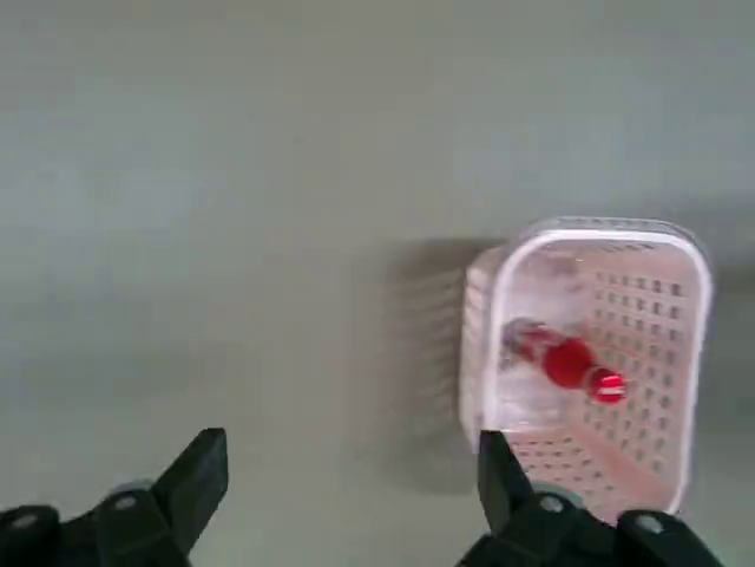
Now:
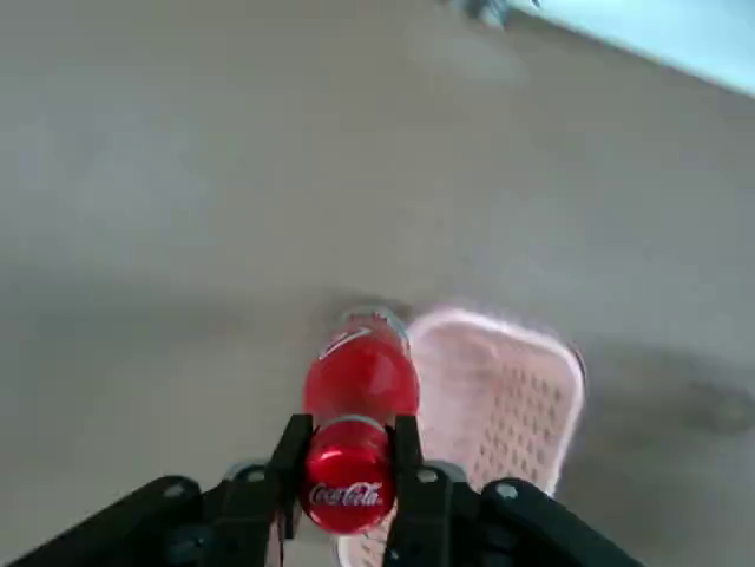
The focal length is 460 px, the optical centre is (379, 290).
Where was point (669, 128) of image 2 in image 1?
out of view
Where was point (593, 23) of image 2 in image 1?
out of view
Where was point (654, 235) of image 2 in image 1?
[744, 75]
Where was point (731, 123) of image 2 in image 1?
out of view
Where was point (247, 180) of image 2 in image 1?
[269, 152]
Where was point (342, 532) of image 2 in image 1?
moved
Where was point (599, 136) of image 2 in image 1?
out of view
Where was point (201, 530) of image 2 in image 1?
on the gripper
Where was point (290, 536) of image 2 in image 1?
on the gripper
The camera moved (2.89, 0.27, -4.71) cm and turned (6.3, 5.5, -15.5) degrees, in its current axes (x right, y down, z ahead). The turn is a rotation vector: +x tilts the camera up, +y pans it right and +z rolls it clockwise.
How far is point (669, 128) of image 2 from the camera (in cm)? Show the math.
Same point in image 1: out of view, so can't triangulate
Depth by eye: about 61.0 cm
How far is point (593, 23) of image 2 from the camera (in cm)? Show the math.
Same point in image 1: out of view, so can't triangulate
Depth by eye: about 58.4 cm
